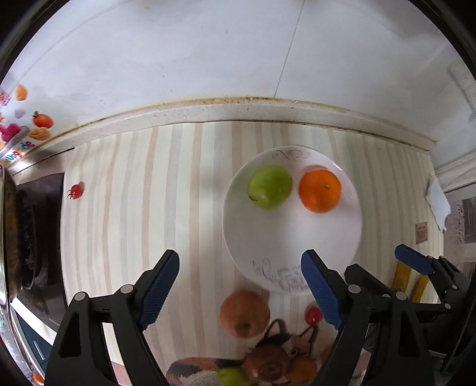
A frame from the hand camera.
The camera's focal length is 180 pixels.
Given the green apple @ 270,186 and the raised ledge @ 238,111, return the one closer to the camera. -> The green apple.
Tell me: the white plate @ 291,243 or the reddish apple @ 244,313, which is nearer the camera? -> The reddish apple.
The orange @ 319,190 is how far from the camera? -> 8.7 inches.
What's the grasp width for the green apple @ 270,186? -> 2.3 inches.
